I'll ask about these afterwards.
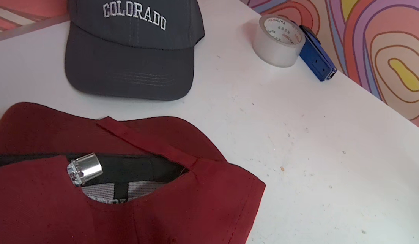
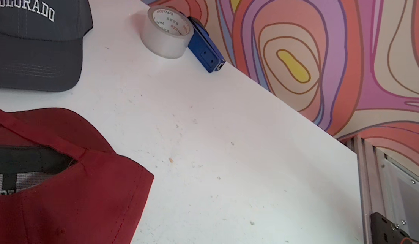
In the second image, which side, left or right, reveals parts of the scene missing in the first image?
right
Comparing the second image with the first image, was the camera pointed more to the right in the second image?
yes
